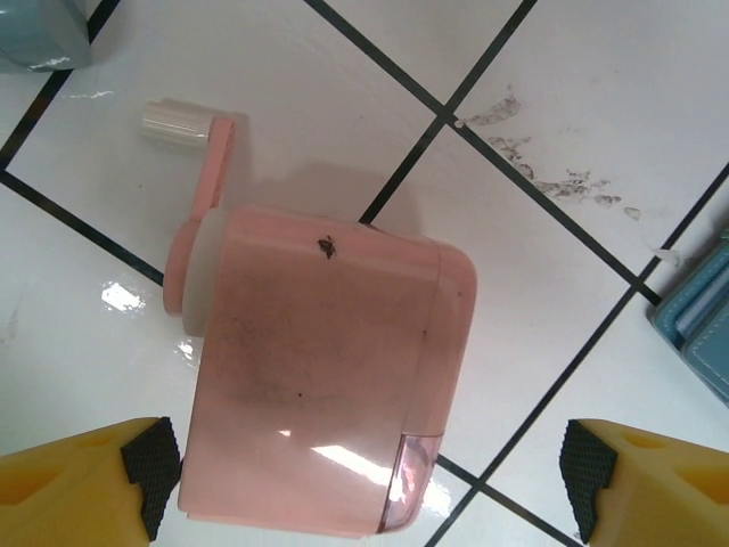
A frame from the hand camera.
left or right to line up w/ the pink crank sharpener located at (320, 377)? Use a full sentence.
From the hand's current position, the pink crank sharpener located at (320, 377) is to the left.
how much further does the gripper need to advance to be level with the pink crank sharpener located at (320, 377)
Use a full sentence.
For the fingertips to be even with the pink crank sharpener located at (320, 377), the arm must advance 0.3 inches.
